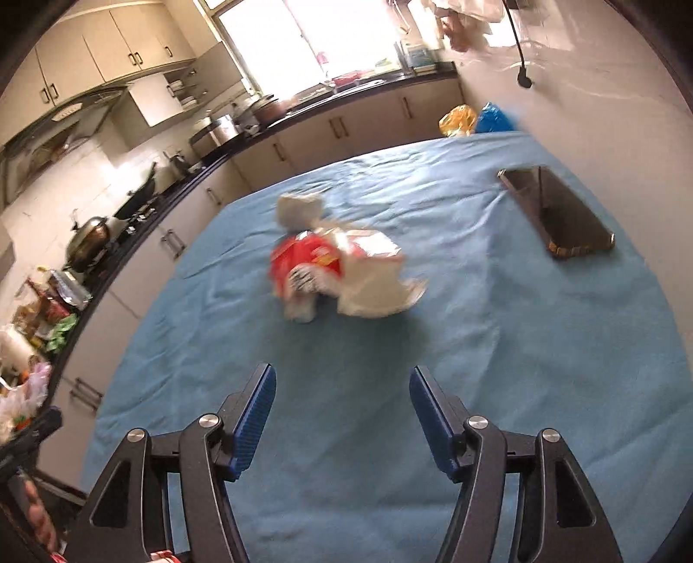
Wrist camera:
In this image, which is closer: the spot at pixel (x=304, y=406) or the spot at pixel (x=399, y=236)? spot at pixel (x=304, y=406)
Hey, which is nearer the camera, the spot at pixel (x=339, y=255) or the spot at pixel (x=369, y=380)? spot at pixel (x=369, y=380)
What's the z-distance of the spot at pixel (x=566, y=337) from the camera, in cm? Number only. 12.8
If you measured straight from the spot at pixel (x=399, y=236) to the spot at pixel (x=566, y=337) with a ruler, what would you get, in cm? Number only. 18.5
